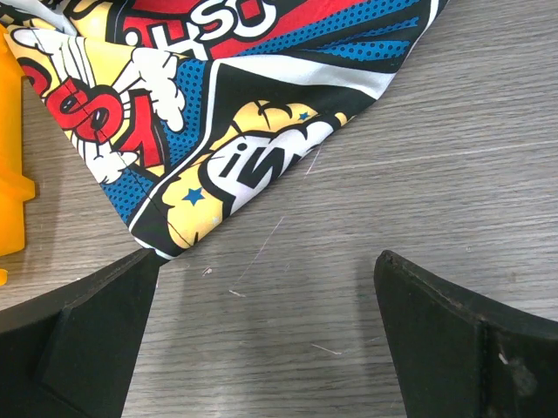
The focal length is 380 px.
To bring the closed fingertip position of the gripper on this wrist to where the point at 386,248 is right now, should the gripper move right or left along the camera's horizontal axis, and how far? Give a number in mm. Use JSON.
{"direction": "right", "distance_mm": 55}

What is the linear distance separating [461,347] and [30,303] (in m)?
0.10

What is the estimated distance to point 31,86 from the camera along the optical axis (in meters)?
0.23

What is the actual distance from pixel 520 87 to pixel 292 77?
0.11m

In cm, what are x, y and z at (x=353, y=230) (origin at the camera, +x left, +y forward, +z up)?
(-3.5, 17.7, -1.0)

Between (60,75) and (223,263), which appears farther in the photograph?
(60,75)

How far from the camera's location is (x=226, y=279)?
0.18m

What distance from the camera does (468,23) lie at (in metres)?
0.20

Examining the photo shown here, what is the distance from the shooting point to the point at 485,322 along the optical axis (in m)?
0.08

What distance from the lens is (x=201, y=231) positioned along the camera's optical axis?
0.17 meters

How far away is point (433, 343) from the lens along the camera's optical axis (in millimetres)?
96

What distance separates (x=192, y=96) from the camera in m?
0.19

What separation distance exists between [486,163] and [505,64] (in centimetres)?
5.8

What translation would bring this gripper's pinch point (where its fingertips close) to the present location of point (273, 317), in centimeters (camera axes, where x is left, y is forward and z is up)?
(-0.4, 2.0, -2.9)

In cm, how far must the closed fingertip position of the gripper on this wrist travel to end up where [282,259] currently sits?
2.9

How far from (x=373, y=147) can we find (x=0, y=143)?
0.20m

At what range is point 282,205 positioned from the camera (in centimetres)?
18.5

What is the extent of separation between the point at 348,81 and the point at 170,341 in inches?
5.77

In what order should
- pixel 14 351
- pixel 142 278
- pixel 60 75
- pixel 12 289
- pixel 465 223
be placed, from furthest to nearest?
pixel 60 75 > pixel 12 289 > pixel 465 223 > pixel 142 278 > pixel 14 351

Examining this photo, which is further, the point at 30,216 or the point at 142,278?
the point at 30,216

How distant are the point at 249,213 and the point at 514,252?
0.12 meters

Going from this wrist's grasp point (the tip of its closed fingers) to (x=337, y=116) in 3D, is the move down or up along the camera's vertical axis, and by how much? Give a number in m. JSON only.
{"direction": "up", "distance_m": 0.064}

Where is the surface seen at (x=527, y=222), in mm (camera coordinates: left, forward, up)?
(-110, 167, -6)

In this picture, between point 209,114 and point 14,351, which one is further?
point 209,114

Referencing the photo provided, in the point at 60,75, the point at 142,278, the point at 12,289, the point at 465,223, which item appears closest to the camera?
the point at 142,278

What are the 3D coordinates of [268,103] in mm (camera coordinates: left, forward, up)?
(5, 189, 53)

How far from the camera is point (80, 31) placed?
0.22 meters
